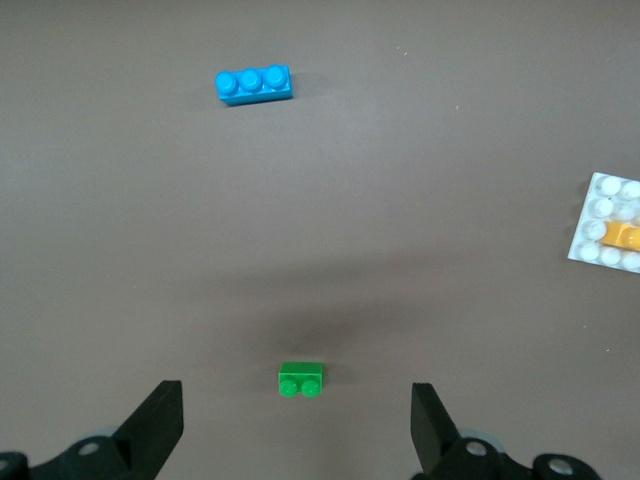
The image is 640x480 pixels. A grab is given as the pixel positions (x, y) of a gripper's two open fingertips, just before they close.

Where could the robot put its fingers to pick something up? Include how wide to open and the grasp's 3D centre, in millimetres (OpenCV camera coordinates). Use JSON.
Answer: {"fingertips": [[276, 382], [327, 380]], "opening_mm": 77, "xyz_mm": [-32, 206, 581]}

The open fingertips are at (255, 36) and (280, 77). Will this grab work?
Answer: No

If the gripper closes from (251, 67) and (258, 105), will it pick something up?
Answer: Yes

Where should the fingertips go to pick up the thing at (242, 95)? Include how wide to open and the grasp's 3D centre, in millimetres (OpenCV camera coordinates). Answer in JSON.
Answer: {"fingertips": [[253, 65], [258, 106]], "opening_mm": 51, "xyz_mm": [-87, -206, 503]}

